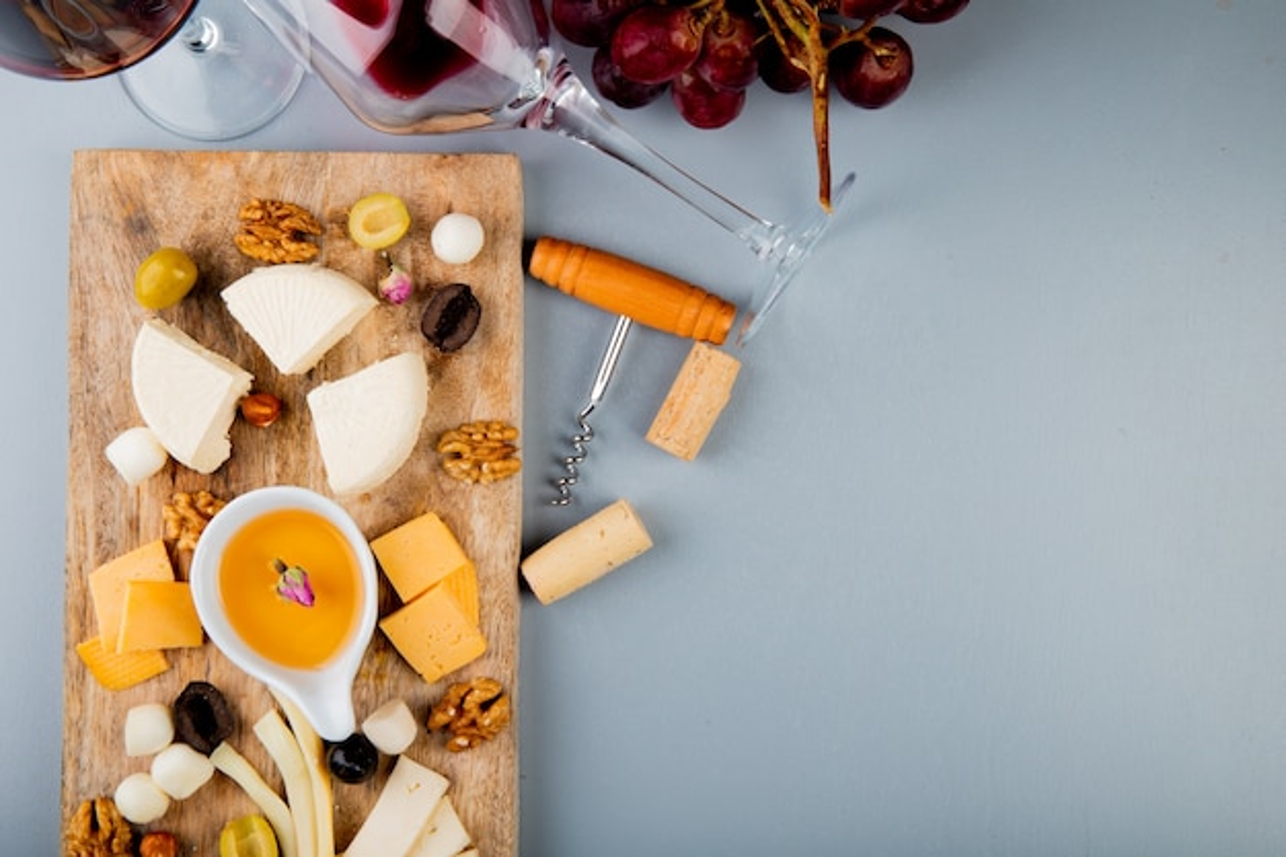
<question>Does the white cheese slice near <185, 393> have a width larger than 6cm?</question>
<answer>nope</answer>
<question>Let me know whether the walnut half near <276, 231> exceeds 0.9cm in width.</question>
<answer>yep</answer>
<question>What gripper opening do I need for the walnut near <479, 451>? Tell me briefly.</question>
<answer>Close to 2.0cm.</answer>
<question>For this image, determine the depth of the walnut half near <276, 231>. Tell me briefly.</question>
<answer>60.5cm or so.</answer>
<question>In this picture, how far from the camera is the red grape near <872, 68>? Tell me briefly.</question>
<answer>Approximately 59.1cm.</answer>
